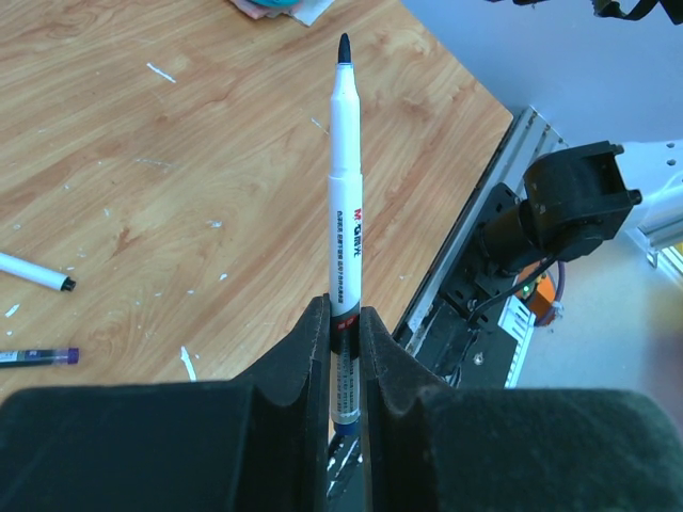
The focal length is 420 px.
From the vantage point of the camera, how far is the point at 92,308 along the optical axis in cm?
26.0

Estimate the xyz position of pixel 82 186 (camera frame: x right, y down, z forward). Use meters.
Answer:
(-0.184, -0.051, 0.285)

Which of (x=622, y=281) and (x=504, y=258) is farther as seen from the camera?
(x=622, y=281)

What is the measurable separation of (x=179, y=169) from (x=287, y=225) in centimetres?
9.5

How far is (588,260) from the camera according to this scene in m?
0.557

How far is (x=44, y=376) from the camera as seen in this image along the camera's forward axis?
0.236 m

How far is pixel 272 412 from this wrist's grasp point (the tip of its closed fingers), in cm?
10.6

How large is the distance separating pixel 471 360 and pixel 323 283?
6.31 inches

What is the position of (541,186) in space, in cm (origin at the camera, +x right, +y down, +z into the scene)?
(16.7, -6.4, 35.8)

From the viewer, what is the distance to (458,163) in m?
0.500

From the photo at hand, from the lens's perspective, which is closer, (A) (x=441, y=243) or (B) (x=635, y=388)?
(A) (x=441, y=243)

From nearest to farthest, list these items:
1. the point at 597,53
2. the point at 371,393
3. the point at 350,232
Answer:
the point at 371,393 < the point at 350,232 < the point at 597,53

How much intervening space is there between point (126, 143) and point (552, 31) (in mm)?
558

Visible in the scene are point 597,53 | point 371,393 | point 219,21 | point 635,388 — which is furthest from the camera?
point 597,53

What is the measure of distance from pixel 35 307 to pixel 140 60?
219 millimetres

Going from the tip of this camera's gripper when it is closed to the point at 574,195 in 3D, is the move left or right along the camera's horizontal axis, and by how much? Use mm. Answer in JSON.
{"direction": "right", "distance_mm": 185}

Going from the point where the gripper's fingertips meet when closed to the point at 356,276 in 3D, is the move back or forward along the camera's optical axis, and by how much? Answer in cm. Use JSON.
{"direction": "back", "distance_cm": 2.1}

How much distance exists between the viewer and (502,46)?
0.603 meters

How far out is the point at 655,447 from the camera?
3.2 cm

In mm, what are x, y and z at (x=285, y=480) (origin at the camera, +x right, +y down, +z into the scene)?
(-9, 33, 62)

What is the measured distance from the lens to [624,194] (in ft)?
1.067

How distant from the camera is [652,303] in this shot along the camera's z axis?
0.596 meters

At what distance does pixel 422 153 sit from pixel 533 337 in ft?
0.778

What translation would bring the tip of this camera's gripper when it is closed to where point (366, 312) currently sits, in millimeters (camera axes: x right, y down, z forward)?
(7, -2, -19)

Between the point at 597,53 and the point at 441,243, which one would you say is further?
the point at 597,53

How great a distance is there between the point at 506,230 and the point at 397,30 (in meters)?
0.320

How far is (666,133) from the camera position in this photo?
0.586m
